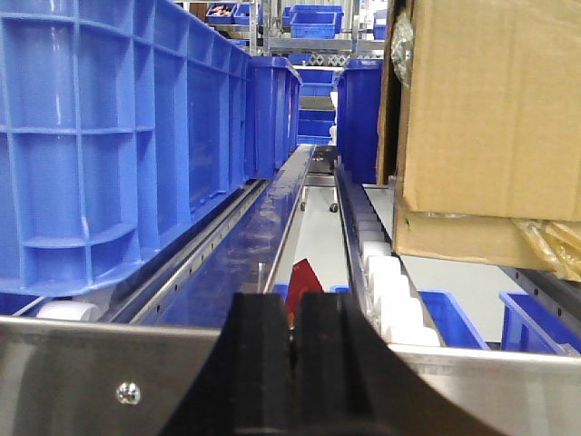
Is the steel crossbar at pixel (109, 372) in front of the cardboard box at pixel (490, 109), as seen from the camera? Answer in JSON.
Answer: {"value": true}
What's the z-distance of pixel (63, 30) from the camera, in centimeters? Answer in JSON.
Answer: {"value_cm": 20.0}
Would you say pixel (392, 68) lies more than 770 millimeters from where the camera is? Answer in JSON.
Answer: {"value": false}
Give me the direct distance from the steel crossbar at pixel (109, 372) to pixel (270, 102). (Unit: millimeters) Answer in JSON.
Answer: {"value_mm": 476}
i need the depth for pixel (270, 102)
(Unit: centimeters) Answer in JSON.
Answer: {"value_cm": 61.3}
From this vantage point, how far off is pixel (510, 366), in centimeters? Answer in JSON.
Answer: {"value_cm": 17.6}
